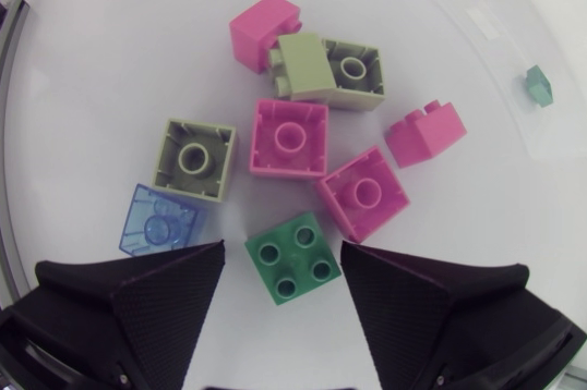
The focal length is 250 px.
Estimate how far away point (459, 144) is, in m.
0.134
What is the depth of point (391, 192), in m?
0.106
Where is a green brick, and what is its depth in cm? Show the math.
Location: (289, 251)
Edge pixels: (260, 274), (326, 243)
Span in the image = √((326 - 260)² + (274 - 243)²) = 73 px
Actual span ≈ 3.1 cm
Distance = focal length · actual span / span in the image = 250 · 3.1 / 73 = 10.6 cm
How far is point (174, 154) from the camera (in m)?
0.102
